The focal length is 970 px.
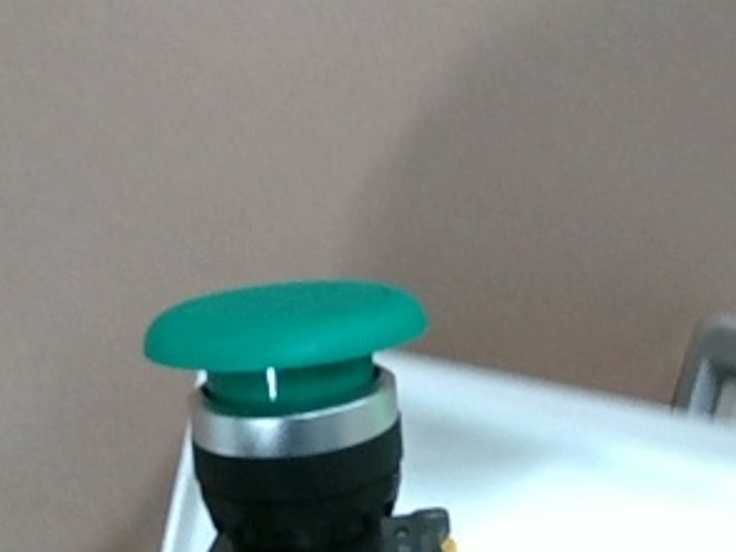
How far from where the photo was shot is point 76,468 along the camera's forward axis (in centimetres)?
29.2

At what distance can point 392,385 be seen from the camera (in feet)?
0.446

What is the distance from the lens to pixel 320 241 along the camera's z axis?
11.34 inches

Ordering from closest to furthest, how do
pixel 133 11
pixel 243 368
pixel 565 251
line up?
pixel 243 368, pixel 133 11, pixel 565 251

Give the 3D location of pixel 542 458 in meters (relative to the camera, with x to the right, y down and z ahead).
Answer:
(0.048, 0.050, 0.263)

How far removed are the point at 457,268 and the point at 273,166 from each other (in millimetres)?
63

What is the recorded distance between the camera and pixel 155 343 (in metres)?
0.135

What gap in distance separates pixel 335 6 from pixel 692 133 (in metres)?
0.114

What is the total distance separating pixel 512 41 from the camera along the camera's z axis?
284 mm

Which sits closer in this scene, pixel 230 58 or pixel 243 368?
pixel 243 368

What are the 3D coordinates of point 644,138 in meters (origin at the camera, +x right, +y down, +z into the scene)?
(0.084, -0.042, 0.291)

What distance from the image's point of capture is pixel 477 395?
0.837ft

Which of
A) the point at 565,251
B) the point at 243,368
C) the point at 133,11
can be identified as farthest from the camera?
the point at 565,251

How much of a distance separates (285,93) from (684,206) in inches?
4.97

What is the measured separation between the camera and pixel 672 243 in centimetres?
29.7

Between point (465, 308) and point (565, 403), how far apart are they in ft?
0.173

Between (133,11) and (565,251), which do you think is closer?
(133,11)

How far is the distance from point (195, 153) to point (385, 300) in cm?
15.7

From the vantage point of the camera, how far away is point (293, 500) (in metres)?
0.130

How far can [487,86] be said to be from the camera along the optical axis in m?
0.285

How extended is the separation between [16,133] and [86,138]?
20mm

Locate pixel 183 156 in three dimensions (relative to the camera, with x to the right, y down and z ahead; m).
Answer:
(-0.053, -0.035, 0.282)
